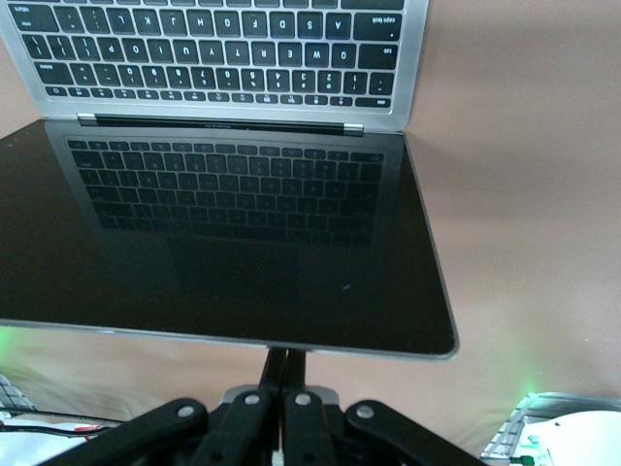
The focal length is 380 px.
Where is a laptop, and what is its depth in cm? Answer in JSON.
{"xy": [220, 138], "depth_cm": 28.4}
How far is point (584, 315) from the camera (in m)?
0.41
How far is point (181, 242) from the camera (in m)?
0.18
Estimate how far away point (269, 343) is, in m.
0.14
